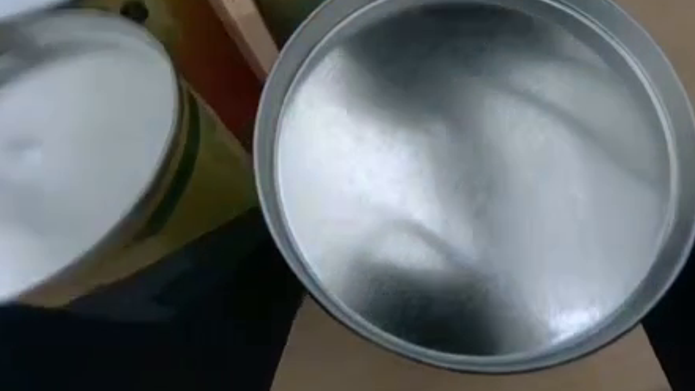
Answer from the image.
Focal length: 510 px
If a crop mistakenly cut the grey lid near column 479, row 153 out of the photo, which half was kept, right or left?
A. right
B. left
B. left

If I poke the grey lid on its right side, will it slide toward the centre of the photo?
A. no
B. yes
B. yes

